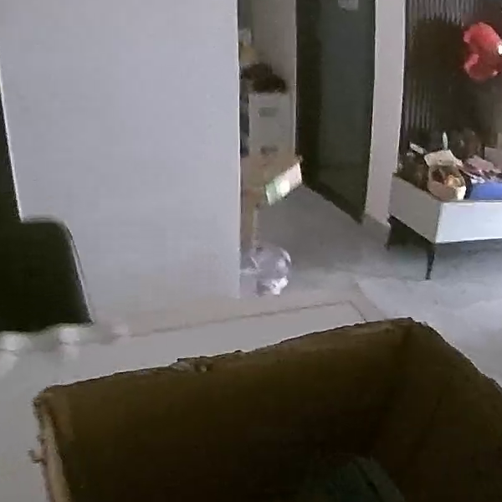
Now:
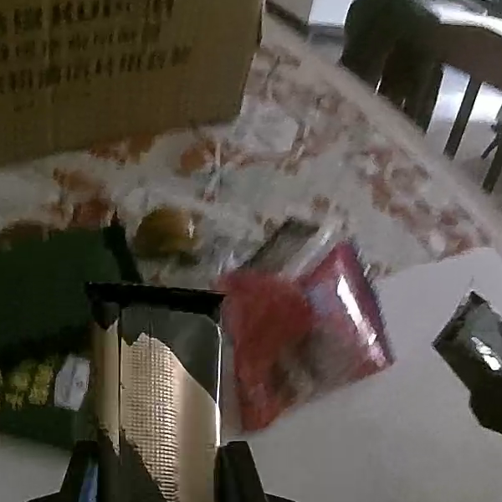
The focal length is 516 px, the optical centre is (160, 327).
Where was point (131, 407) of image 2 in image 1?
out of view
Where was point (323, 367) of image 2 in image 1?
out of view
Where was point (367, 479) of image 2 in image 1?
out of view
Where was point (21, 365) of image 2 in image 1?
out of view
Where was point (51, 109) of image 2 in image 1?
out of view
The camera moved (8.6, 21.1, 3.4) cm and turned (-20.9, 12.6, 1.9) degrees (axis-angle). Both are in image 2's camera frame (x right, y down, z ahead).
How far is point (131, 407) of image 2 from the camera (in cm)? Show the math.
Match in image 1: out of view, so can't triangulate
Depth: about 11.8 cm
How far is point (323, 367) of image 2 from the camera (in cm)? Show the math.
Match in image 1: out of view, so can't triangulate
Depth: about 19.4 cm
